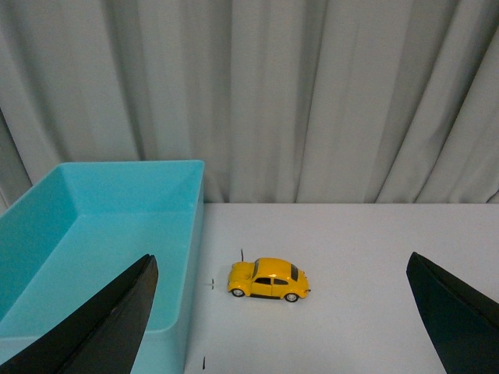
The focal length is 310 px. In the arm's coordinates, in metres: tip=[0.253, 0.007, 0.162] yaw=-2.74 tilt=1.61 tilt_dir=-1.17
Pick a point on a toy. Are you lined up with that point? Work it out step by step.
Toy: at (269, 278)
Spot straight below the gripper: below the image
Gap right in the image: about 0.020 m
Gap up in the image: about 0.213 m
Image right, in the arm's axes = (cos(yaw), sin(yaw)) = (cos(-2.74), sin(-2.74)) = (-0.920, -0.391)
Image up, in the arm's axes = (-sin(yaw), cos(yaw)) = (0.391, -0.920)
Move = gap right * image right + gap up * image up = 0.020 * (-0.920, -0.391) + 0.213 * (0.391, -0.920) = (0.065, -0.204) m
Target = tip + move = (0.253, 0.007) + (0.065, -0.204) = (0.318, -0.197) m
Distance to move = sqrt(0.065^2 + (-0.204)^2) = 0.214 m
Lined up (within 0.02 m)? 0.214 >= 0.02, so no
